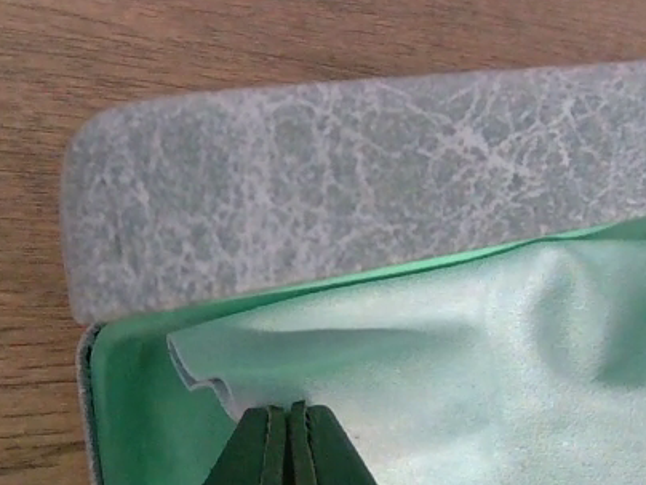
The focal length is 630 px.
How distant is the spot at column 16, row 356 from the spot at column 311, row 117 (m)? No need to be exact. 0.09 meters
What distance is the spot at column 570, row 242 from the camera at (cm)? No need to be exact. 13 centimeters
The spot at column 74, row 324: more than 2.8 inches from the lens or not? yep
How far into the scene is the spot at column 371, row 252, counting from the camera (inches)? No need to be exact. 2 inches
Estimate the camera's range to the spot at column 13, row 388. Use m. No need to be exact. 0.11 meters
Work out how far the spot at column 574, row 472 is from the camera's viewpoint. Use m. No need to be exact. 0.13 meters
